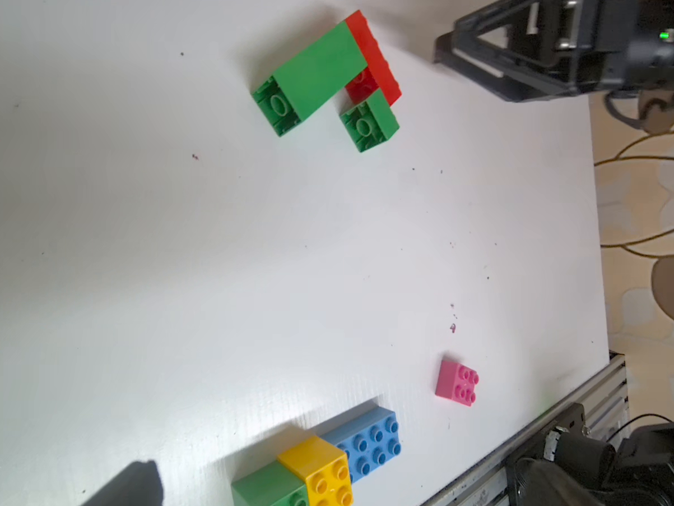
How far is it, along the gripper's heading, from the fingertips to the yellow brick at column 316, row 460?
9.6 cm
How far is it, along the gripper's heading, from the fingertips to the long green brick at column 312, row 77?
20.1 cm
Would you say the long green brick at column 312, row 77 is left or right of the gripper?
left
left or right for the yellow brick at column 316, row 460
left
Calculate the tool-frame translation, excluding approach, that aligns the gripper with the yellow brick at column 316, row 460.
left 1.7 cm, down 11.6 cm
